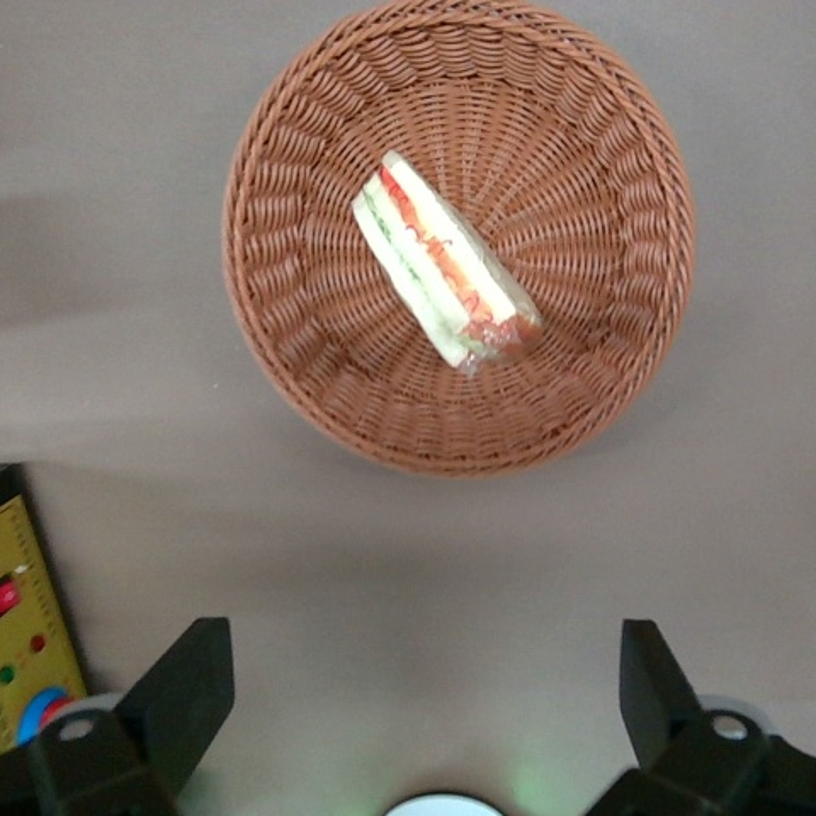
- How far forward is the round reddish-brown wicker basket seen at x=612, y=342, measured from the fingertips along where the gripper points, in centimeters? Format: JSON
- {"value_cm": 29.9}
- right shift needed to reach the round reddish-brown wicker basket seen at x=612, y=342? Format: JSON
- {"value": true}
